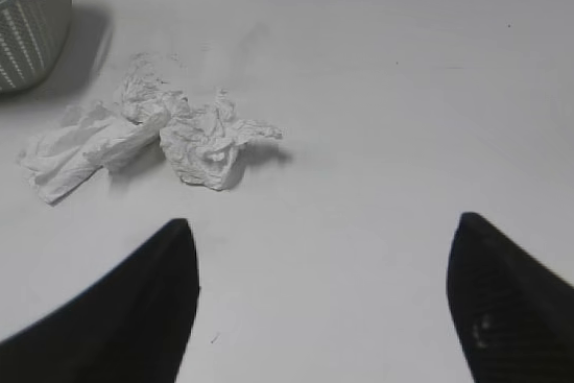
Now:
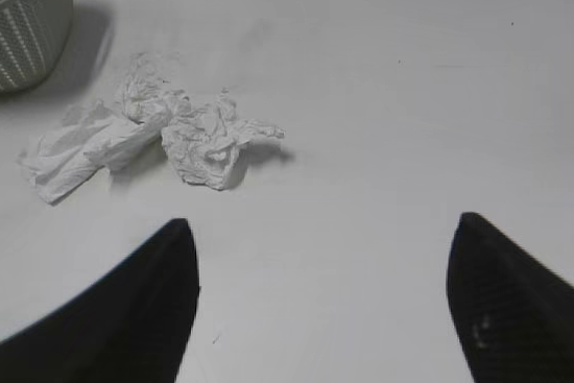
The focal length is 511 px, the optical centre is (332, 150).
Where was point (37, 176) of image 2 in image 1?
[36, 177]
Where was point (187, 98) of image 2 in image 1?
[185, 99]
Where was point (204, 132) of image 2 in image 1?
[202, 132]
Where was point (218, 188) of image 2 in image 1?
[217, 188]
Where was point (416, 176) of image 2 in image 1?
[414, 177]
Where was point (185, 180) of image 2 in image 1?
[183, 180]
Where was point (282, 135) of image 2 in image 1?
[280, 135]
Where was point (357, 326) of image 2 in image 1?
[354, 325]
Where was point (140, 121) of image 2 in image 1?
[138, 122]
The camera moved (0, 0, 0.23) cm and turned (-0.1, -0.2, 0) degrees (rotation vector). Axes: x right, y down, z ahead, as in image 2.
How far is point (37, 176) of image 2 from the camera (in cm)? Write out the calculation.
Same point in image 1: (36, 177)
Lens distortion: small
Corrected for the turn = (36, 177) rotated by (0.1, 0.2, 0) degrees = (38, 176)
Parallax in x = 38 - 37 = 1 px, too small to triangulate
Depth by eye: about 35.2 cm
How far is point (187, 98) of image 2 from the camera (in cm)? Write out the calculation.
Same point in image 1: (185, 99)
Lens distortion: small
Corrected for the turn = (185, 99) rotated by (0.1, 0.2, 0) degrees = (187, 98)
Parallax in x = 187 - 187 = 0 px, too small to triangulate
Depth by eye: about 41.9 cm
